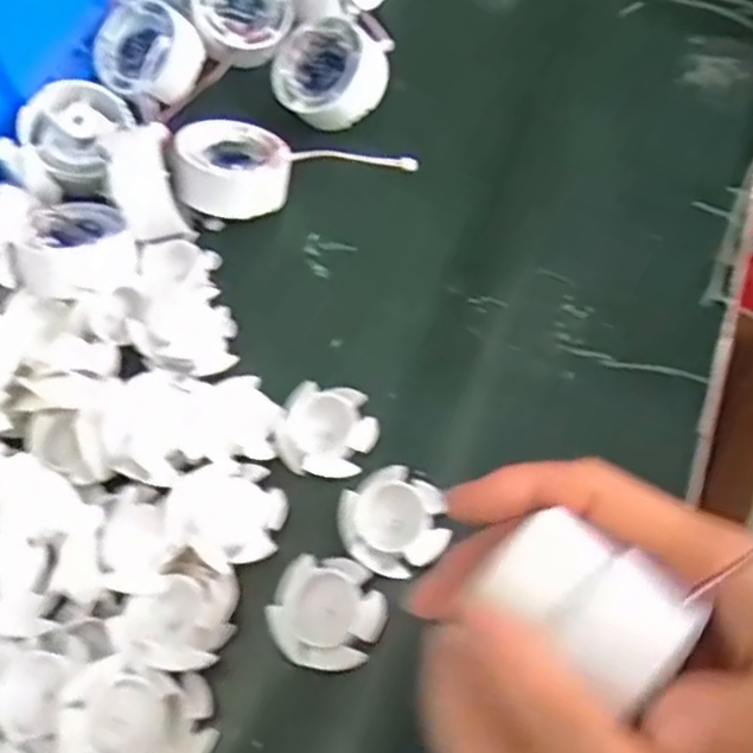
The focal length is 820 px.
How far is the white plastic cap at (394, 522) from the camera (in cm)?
32.8
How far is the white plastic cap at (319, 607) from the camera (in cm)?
31.5
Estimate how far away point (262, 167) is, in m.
0.39
